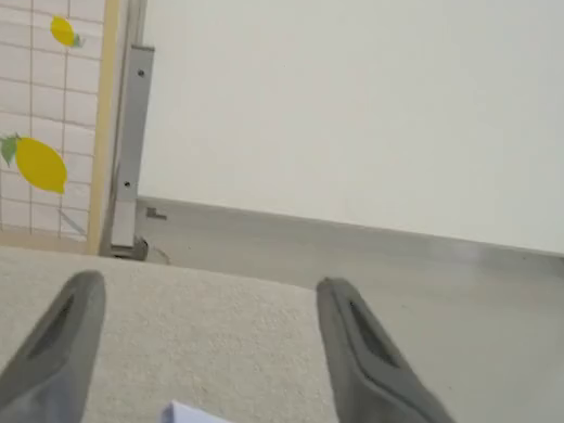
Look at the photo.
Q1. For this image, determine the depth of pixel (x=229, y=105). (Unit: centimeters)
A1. ~92.1cm.

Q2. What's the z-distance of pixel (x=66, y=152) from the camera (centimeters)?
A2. ~72.4cm.

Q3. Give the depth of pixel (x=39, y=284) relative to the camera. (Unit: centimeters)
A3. ~32.2cm.

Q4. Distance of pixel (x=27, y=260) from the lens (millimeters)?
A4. ~339mm.

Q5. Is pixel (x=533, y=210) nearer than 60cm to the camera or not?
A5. No.

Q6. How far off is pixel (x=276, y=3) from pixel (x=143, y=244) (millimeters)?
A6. ~455mm.

